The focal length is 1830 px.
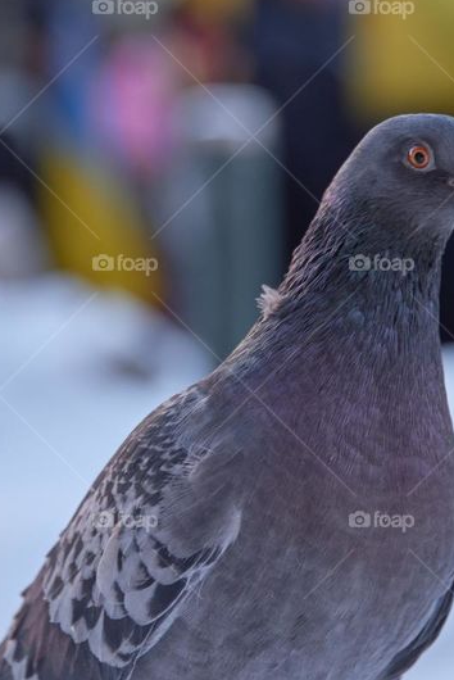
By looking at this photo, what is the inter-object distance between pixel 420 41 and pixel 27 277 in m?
2.34

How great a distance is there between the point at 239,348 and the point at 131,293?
5.55 meters

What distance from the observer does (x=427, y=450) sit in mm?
1894

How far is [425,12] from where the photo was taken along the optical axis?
611cm

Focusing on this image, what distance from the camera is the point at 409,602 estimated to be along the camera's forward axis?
2025mm

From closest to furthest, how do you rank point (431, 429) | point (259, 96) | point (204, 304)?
point (431, 429)
point (204, 304)
point (259, 96)

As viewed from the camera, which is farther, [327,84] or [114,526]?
[327,84]

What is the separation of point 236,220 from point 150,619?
11.8ft

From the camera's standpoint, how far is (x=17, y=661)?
2.35 metres

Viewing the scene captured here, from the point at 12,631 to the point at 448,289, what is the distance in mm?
3314

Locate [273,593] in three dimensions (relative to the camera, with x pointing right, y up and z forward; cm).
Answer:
(5, -27, 196)

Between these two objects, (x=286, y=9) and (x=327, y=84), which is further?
(x=286, y=9)

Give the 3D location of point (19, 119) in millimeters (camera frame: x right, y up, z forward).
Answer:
(-881, 934, 7741)

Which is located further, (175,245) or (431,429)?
(175,245)

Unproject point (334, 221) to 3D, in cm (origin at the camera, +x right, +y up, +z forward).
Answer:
(11, 12, 190)

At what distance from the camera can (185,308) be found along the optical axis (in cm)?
669

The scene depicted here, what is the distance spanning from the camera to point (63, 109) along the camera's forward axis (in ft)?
24.3

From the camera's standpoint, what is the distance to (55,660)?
227 cm

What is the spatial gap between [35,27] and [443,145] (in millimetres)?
6403

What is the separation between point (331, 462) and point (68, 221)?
5311 mm

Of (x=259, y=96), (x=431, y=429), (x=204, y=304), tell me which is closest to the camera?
(x=431, y=429)

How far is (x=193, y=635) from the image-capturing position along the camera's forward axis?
204 cm

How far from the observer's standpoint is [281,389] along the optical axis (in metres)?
1.93
